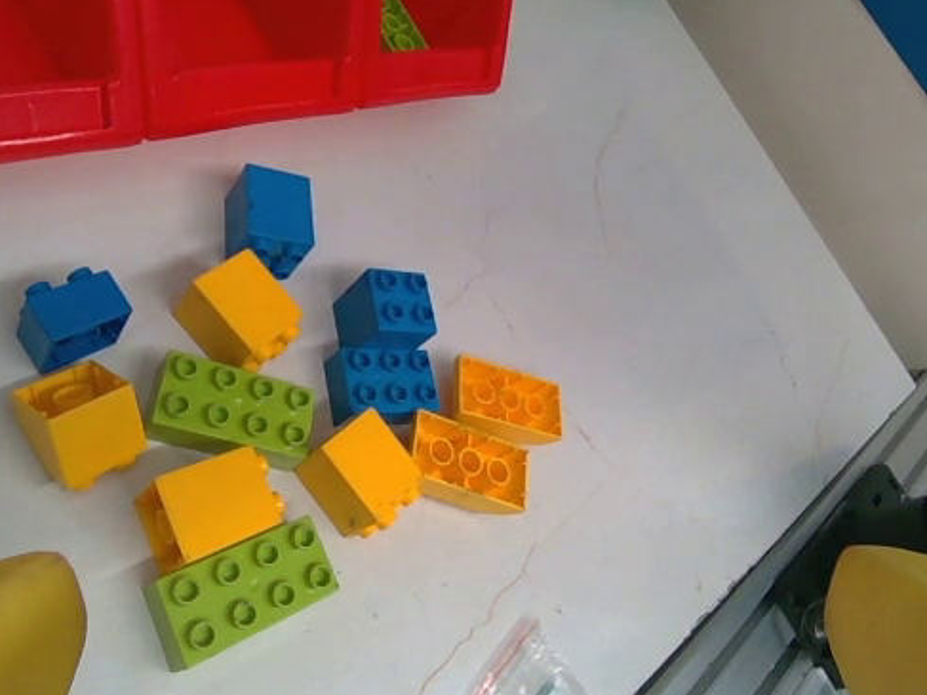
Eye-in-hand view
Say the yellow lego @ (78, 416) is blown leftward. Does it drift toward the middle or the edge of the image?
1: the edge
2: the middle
1: the edge
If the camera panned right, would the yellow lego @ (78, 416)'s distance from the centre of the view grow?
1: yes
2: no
1: yes
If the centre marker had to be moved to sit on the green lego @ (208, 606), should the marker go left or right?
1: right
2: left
2: left
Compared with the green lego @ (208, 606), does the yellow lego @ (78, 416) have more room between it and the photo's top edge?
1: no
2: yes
1: no
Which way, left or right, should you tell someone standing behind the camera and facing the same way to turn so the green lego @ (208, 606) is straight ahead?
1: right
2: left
2: left
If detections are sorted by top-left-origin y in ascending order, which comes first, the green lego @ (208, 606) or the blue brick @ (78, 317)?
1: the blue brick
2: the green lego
1: the blue brick
